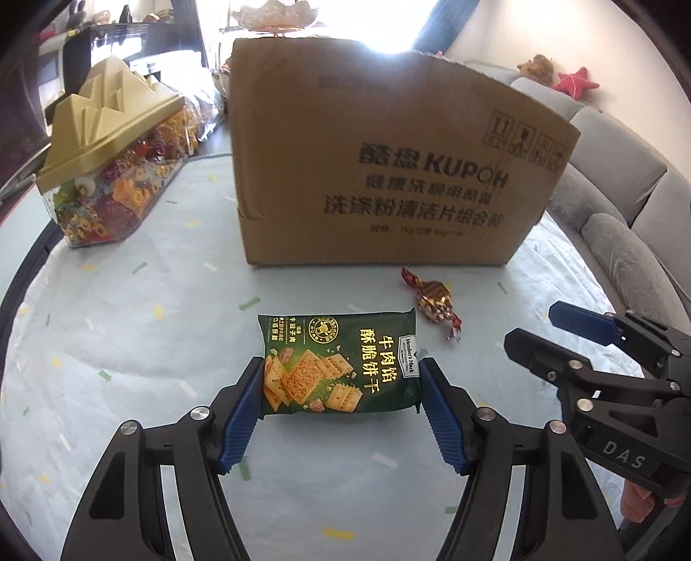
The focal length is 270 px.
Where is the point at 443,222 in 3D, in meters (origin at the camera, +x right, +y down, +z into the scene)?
(0.069, -0.049, 0.168)

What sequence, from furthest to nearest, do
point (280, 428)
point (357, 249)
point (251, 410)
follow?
point (357, 249)
point (280, 428)
point (251, 410)

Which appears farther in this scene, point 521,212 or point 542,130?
point 521,212

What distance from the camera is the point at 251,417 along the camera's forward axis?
0.295ft

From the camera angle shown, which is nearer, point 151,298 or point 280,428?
point 280,428

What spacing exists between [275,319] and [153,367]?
0.090 metres

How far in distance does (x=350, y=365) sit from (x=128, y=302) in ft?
0.554

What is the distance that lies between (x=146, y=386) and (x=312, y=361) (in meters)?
0.106

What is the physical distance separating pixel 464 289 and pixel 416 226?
0.226 ft

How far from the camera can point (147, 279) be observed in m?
0.166

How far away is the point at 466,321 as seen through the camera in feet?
0.577

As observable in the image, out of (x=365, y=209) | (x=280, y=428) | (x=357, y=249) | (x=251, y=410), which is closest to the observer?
(x=251, y=410)

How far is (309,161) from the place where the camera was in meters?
0.124

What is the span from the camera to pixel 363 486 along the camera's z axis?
0.346ft

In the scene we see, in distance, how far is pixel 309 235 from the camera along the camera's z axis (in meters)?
0.165

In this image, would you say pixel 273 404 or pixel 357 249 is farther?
pixel 357 249

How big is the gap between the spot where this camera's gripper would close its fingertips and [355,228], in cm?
8.4

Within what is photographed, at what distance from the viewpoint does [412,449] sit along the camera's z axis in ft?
0.391

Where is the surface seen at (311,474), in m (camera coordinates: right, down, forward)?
(-0.015, 0.088, 0.107)

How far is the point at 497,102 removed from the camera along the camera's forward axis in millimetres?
98

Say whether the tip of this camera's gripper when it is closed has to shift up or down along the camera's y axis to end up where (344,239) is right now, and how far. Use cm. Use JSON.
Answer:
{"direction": "up", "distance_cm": 7.0}

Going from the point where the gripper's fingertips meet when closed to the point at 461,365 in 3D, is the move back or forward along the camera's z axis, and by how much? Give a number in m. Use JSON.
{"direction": "forward", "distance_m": 0.023}

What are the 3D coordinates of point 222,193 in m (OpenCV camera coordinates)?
(-0.126, -0.104, 0.244)

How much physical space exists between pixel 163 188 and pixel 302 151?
23.0 cm

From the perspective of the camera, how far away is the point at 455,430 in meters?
0.069

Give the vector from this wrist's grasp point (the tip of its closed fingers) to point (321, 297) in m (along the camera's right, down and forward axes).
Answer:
(-0.013, -0.032, 0.045)
